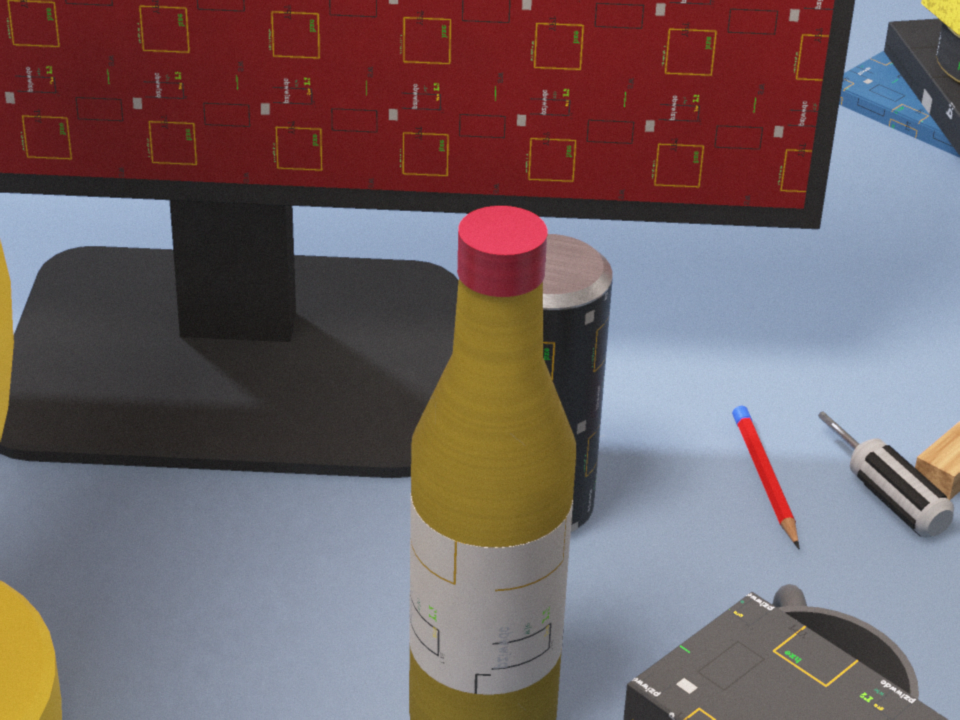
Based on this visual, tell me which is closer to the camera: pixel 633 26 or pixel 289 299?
pixel 633 26

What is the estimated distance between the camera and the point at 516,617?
0.739 meters

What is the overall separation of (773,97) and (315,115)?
0.205 metres

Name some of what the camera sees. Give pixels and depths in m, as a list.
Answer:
- bottle (491, 493): 0.702 m
- pencil (766, 472): 0.923 m

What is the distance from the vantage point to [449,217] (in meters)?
1.103

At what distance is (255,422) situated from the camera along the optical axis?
0.937m

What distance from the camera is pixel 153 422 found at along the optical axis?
935 millimetres

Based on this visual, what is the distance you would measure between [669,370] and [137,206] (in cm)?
31.6

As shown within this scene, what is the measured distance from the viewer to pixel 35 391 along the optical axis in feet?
3.122

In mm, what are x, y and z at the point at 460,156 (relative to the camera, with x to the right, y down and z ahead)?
(-9, -93, 910)

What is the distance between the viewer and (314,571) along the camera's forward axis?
871mm

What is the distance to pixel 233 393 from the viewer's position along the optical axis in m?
0.955

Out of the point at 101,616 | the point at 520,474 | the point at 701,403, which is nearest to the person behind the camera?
the point at 520,474

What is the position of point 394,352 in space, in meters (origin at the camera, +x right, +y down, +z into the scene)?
(-0.042, -0.004, 0.985)

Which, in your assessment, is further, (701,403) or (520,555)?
(701,403)

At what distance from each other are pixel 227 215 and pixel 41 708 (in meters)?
0.278

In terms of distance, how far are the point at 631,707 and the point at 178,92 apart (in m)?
0.432

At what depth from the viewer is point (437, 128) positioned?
0.902 metres
